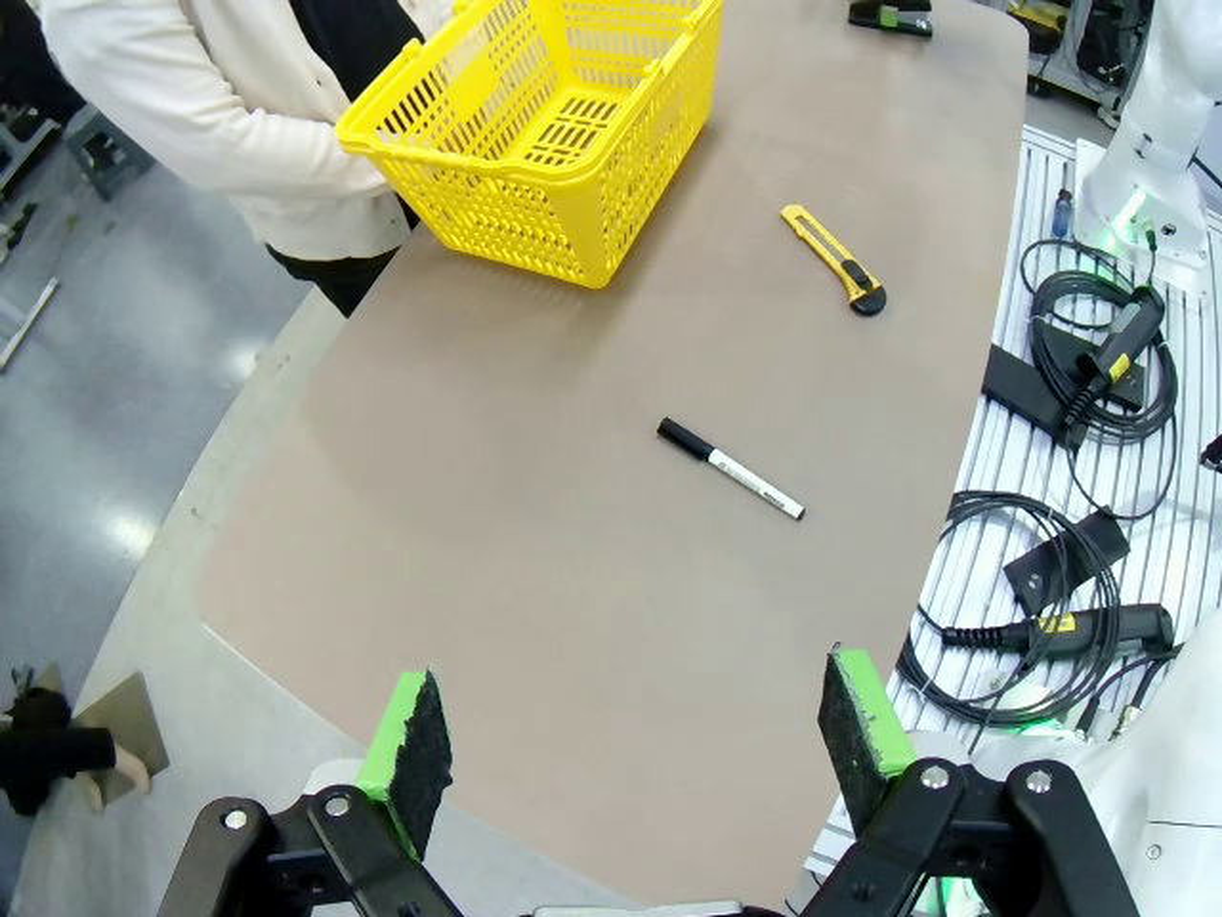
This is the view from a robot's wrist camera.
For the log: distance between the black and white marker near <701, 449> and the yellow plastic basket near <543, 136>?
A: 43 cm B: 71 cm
A
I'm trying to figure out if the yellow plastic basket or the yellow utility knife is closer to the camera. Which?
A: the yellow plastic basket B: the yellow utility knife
B
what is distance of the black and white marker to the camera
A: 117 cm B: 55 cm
B
